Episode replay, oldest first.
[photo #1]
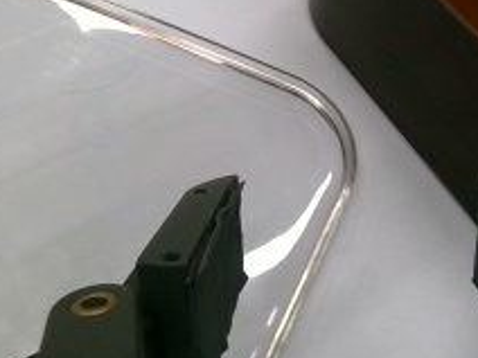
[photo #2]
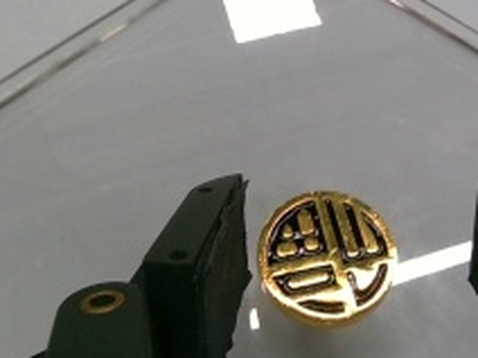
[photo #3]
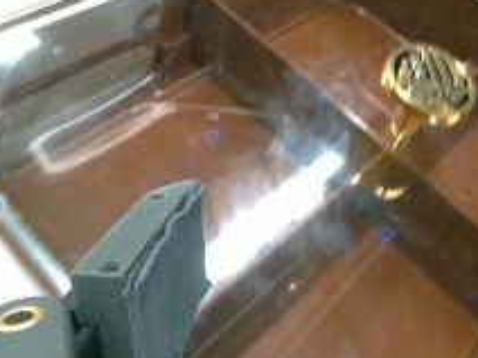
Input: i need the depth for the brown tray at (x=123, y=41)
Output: 9.0 inches
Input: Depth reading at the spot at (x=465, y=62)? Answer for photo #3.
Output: 10.5 inches
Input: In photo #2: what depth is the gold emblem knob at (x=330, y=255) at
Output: 4.3 inches
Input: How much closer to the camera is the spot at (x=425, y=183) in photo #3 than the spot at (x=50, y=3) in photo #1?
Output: 1.7 inches
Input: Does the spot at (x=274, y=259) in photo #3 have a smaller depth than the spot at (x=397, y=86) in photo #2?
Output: No
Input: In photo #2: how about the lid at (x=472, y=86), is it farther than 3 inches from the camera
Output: Yes
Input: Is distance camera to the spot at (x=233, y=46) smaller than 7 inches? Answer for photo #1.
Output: No
